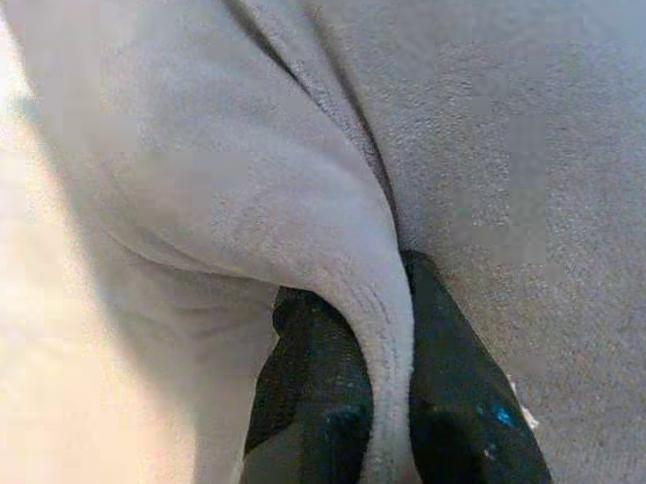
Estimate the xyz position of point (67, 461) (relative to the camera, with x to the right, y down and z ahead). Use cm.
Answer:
(-9.6, 8.2, 17.7)

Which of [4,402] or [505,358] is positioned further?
[4,402]

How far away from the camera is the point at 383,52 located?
0.097m

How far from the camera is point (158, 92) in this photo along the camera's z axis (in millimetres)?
97

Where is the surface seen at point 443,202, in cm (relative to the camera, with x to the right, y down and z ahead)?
(2.3, -0.8, 9.2)

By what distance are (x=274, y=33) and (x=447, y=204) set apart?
0.051 metres

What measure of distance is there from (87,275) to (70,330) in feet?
0.084

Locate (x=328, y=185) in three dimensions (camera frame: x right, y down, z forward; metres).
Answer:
(0.001, -0.009, 0.076)

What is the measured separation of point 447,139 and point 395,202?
0.016 meters

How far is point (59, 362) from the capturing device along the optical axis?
0.199 metres

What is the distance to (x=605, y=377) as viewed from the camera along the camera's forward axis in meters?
0.082

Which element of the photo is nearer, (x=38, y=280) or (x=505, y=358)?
(x=505, y=358)

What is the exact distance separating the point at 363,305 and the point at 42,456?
0.173 m

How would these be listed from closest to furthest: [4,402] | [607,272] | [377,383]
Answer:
1. [377,383]
2. [607,272]
3. [4,402]

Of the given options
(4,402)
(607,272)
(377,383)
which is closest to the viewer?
(377,383)

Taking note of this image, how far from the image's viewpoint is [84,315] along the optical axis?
0.211m

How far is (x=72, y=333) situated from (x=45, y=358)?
14 mm

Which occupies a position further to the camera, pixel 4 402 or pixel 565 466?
pixel 4 402

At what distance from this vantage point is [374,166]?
0.305ft

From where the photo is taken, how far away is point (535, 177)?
89 mm

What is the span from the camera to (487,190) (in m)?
0.091

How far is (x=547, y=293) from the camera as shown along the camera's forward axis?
0.085 m
